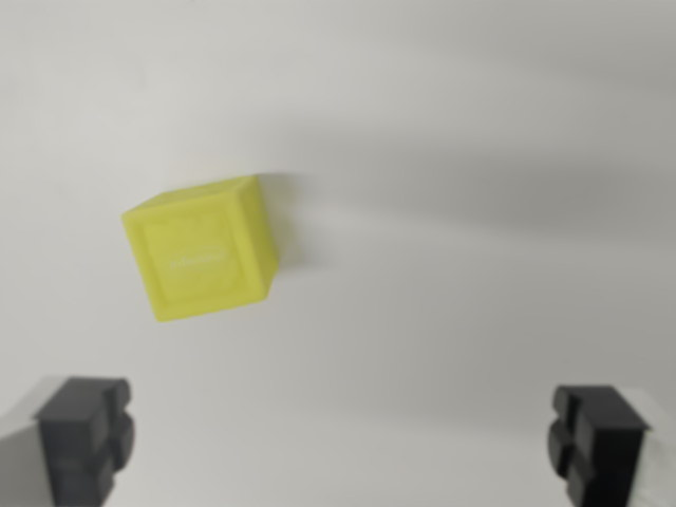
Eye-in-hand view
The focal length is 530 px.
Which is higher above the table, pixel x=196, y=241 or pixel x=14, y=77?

pixel x=196, y=241

